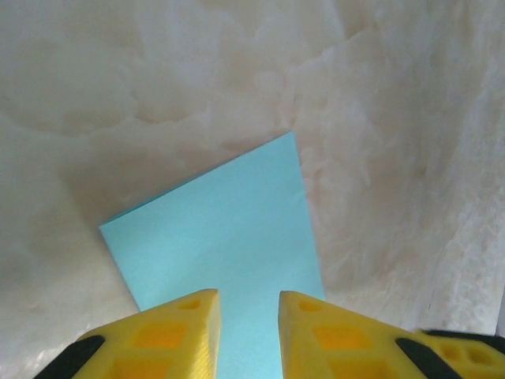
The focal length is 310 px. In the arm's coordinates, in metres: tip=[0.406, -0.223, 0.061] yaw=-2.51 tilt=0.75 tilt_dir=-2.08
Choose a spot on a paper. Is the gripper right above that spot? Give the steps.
Paper: at (230, 232)
Spot straight below the gripper: (180, 261)
Gap right in the picture ≈ 0.025 m
Gap up in the picture ≈ 0.008 m
Picture right, in the arm's axes = (cos(yaw), sin(yaw)) = (cos(-2.51), sin(-2.51)) = (-0.807, -0.590)
Picture up, in the arm's axes = (-sin(yaw), cos(yaw)) = (0.590, -0.807)
Move = gap right · picture right + gap up · picture up = 0.025 · (-0.807, -0.590) + 0.008 · (0.590, -0.807) = (-0.015, -0.021) m
Goal = tip + move = (0.406, -0.223) + (-0.015, -0.021) = (0.391, -0.244) m
Distance to move = √((-0.015)² + (-0.021)²) = 0.026 m
Lined up (within 0.02 m)? 0.026 ≥ 0.02, so no
